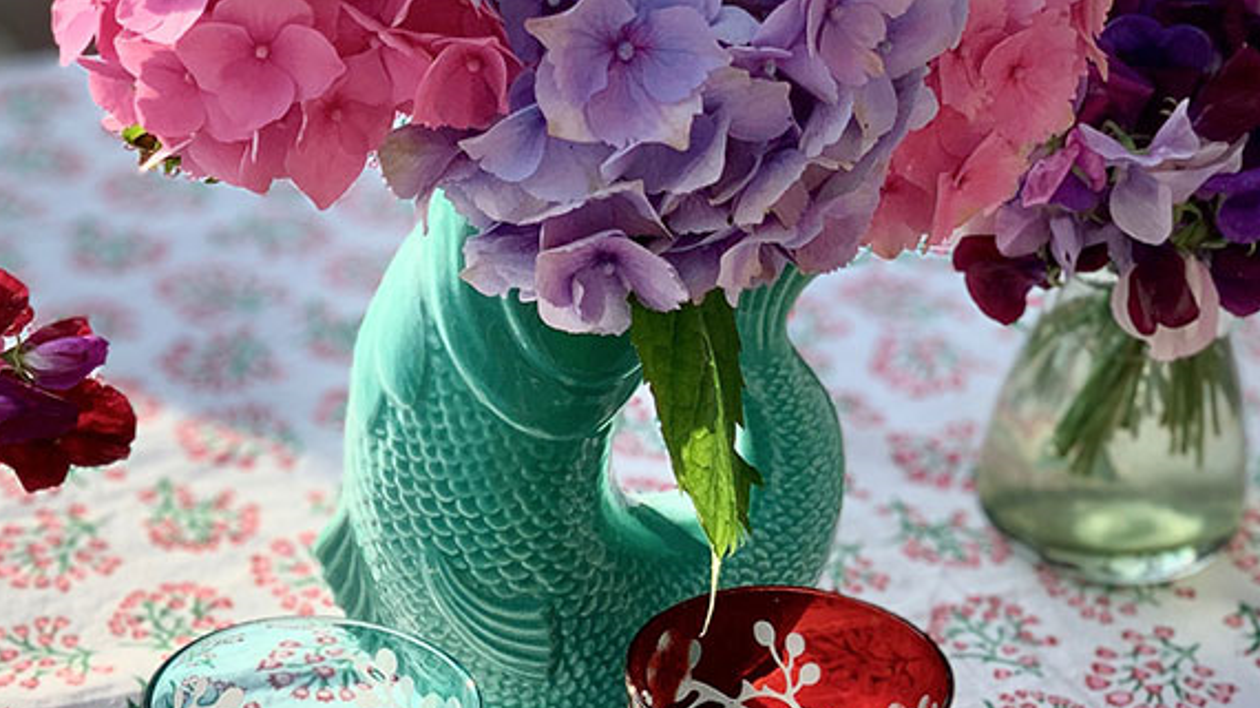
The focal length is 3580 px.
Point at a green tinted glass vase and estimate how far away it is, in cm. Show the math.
Pixel: (547, 498)
Opposite edges: (348, 436), (816, 569)
Apparent size = sqrt((816 - 348)^2 + (569 - 436)^2) = 487 px
True size: about 12.8 cm
Distance from the camera = focal length * true size / apparent size = 3580 * 12.8 / 487 = 94.1 cm
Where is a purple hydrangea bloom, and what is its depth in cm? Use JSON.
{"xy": [706, 21], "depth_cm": 76.8}
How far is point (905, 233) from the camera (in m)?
0.840
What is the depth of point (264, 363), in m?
1.229
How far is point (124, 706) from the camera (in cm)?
101.8
